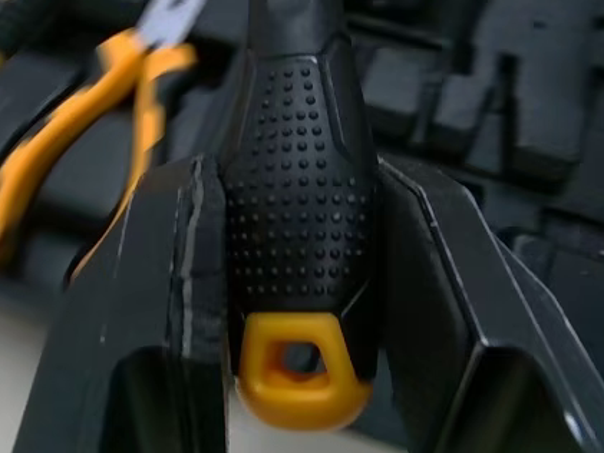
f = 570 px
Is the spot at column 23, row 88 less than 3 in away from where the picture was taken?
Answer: no
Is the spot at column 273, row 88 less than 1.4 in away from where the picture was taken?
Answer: no
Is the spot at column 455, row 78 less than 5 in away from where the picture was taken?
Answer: no
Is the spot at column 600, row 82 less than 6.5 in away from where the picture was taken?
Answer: no
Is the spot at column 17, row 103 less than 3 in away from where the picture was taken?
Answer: no
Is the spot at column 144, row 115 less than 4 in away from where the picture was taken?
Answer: no
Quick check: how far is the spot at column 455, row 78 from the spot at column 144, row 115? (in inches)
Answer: 4.4 in
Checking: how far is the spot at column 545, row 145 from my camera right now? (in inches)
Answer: 7.8 in
